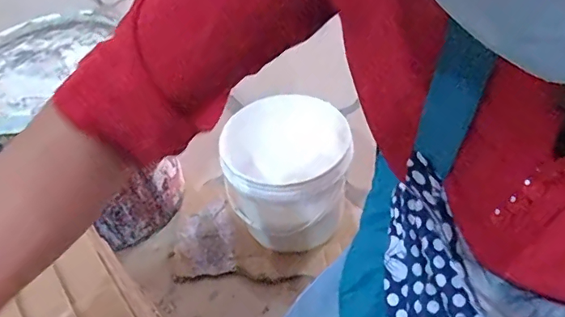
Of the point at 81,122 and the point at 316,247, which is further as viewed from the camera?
the point at 316,247

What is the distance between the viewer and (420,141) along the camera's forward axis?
0.289 metres

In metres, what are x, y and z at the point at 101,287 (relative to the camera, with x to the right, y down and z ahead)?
(-0.165, 0.118, 0.423)

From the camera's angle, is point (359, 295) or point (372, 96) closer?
point (372, 96)

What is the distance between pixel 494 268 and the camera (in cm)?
29.4

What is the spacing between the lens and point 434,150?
0.934 feet

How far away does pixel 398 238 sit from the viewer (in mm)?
500

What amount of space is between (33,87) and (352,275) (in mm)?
535

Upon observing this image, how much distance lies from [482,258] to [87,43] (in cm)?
70.2

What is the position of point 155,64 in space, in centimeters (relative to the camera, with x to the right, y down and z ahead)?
(-8.5, -6.3, 31.1)

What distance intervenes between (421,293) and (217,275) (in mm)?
424

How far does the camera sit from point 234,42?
1.013 ft

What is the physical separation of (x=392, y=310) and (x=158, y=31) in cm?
35.3

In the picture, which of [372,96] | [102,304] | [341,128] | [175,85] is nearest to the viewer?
[372,96]

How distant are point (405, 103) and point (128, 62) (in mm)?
182

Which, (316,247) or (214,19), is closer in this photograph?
(214,19)

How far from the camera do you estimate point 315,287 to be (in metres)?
0.532

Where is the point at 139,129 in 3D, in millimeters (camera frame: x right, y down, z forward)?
(-100, -20, 325)

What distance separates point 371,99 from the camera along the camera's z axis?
28.9cm

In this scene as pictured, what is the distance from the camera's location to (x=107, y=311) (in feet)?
1.322

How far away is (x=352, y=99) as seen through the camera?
109.2cm

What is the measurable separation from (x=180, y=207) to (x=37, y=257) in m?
0.608

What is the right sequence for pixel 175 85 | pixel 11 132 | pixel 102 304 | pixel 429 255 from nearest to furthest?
pixel 175 85 → pixel 102 304 → pixel 429 255 → pixel 11 132
